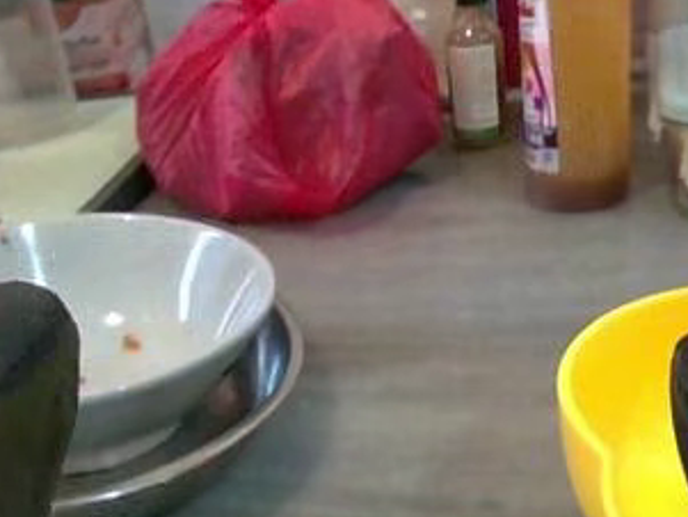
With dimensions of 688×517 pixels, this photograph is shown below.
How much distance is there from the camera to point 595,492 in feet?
0.683

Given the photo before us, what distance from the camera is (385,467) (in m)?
0.311

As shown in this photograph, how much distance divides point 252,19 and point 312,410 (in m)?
0.274

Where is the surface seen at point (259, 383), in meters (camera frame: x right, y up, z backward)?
(-0.030, -0.044, -0.327)

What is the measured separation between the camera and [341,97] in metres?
0.493

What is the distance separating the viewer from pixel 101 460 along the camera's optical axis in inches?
11.28

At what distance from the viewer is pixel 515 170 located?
542mm

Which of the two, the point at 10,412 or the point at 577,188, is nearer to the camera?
the point at 10,412

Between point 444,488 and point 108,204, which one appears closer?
point 444,488

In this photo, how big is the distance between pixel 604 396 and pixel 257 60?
0.991ft

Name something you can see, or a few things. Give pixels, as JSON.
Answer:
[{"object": "white bowl", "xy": [74, 298]}, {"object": "yellow bowl", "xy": [638, 465]}]

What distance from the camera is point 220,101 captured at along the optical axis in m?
0.497

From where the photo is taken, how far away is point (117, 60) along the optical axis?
0.751 metres

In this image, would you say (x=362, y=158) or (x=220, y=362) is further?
(x=362, y=158)

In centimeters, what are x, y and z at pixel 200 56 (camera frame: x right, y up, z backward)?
(-8.4, 11.8, -53.6)

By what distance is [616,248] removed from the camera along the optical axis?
43.8 centimetres

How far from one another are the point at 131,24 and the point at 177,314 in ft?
1.512

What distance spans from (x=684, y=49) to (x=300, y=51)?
8.04 inches
